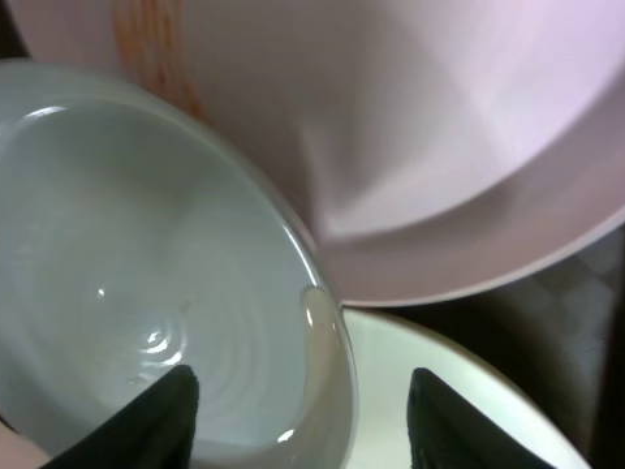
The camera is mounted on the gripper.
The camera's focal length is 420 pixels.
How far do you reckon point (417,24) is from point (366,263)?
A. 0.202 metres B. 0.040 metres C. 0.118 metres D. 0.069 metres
D.
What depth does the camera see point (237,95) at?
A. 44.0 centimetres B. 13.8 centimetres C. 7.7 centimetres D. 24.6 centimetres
B.
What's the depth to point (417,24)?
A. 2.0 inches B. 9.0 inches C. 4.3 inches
C.
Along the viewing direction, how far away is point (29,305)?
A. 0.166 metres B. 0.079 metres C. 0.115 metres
A.
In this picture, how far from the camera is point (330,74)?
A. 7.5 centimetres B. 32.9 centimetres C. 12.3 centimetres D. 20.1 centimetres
C.
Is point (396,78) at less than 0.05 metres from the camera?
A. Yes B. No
B.
